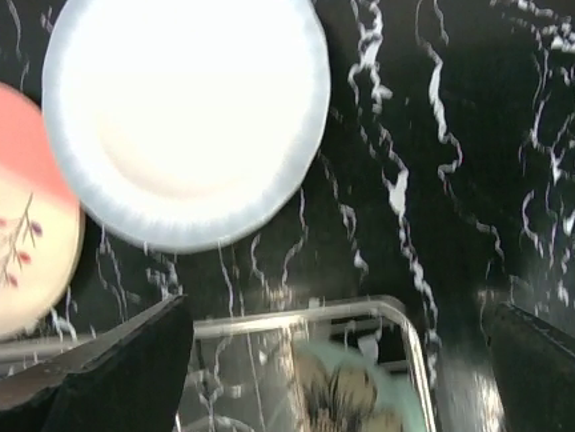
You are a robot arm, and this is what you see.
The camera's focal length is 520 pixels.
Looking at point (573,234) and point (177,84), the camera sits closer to point (573,234).
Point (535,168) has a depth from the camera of 13 in.
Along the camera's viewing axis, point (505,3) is 13 in out.
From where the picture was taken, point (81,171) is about 15 in away.
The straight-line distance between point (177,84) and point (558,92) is 10 in.
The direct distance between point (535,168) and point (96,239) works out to 13 in.
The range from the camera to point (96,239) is 17 in.
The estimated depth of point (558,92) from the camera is 13 in.
